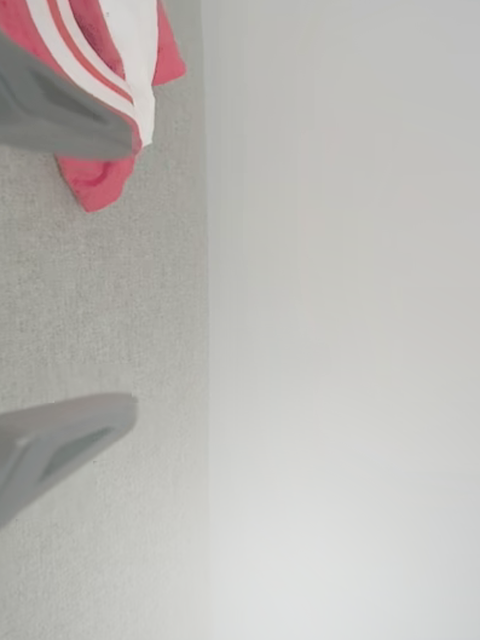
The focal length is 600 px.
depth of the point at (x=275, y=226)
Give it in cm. 58.6
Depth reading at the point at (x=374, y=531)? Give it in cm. 57.6
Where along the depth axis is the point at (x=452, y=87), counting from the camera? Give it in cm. 49.6
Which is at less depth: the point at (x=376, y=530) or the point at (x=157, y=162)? point at (x=157, y=162)
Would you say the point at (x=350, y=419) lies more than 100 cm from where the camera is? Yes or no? no
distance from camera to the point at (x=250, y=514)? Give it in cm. 63.5
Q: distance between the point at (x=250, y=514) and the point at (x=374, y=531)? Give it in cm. 12.9
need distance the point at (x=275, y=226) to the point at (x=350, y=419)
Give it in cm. 19.8
